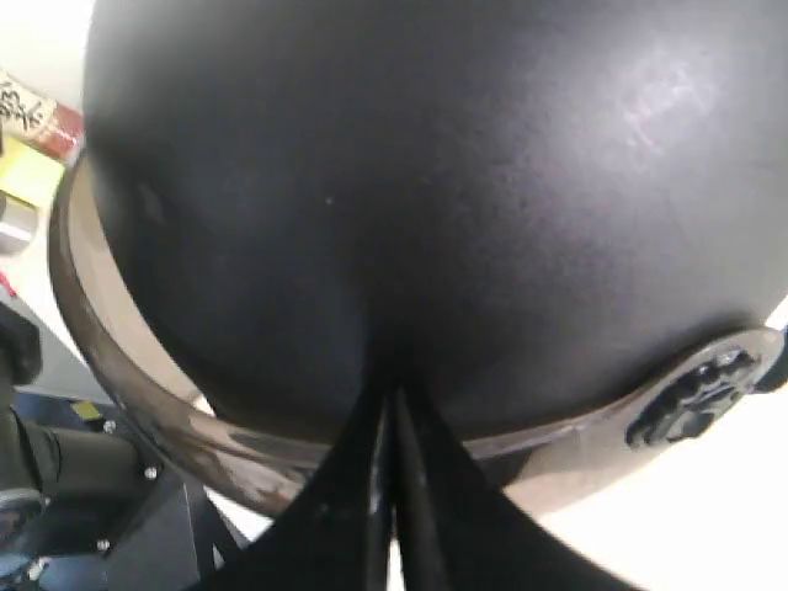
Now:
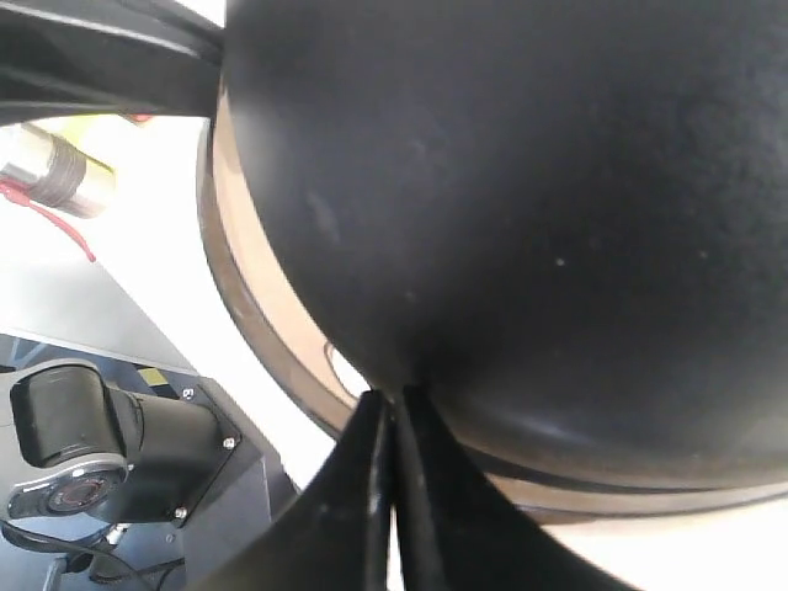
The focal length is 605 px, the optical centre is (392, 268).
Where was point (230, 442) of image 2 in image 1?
[152, 472]
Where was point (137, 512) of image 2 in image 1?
[58, 546]
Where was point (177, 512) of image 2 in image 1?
[99, 544]
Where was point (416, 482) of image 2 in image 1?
on the gripper
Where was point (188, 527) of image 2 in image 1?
[112, 558]
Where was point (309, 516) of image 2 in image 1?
on the gripper
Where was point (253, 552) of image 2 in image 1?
on the gripper
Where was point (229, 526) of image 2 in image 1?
[152, 554]
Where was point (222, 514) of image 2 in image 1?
[144, 543]
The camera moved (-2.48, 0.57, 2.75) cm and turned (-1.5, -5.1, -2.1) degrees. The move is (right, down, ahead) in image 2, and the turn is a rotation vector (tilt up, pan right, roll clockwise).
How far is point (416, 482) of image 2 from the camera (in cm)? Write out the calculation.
In image 1: it moves with the camera, so can't triangulate
Depth ≈ 8.3 cm
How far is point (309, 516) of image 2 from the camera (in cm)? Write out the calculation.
In image 1: it moves with the camera, so can't triangulate
Depth ≈ 7.4 cm
